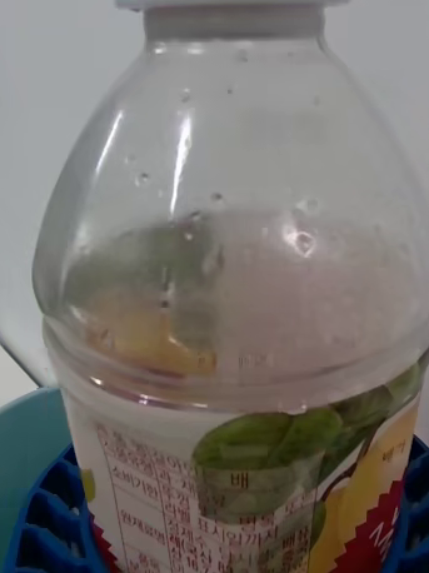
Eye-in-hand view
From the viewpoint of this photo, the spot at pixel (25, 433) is 34.9 cm away.
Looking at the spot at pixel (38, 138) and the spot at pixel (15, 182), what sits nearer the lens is the spot at pixel (38, 138).
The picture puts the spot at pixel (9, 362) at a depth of 77.6 cm.
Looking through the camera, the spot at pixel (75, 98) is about 33.9 cm away.
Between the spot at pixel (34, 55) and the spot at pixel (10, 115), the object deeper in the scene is the spot at pixel (10, 115).
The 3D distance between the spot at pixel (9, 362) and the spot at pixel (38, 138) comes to 47.1 cm.
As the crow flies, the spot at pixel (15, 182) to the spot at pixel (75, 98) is 18.2 cm.
